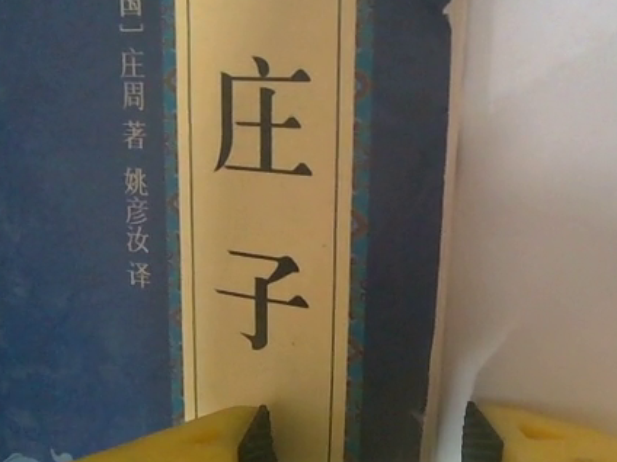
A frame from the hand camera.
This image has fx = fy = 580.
Relative to the camera, point 28,317 sits at a depth of 13.1 cm.
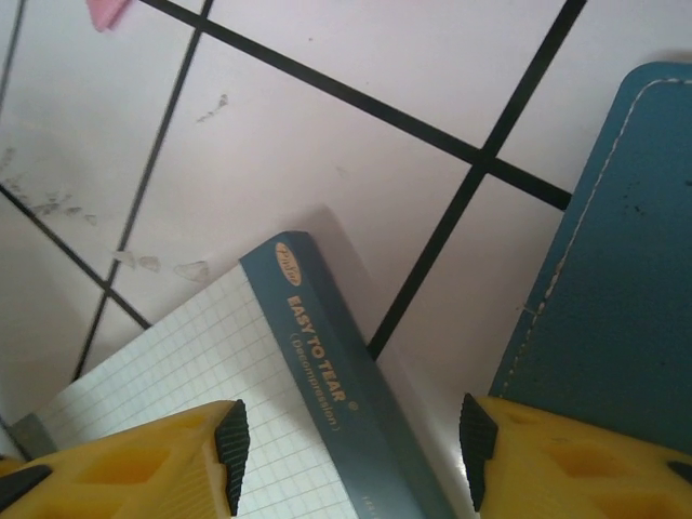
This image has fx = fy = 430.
Relative to the camera, point 677,165 sits at a depth of 7.5 cm.
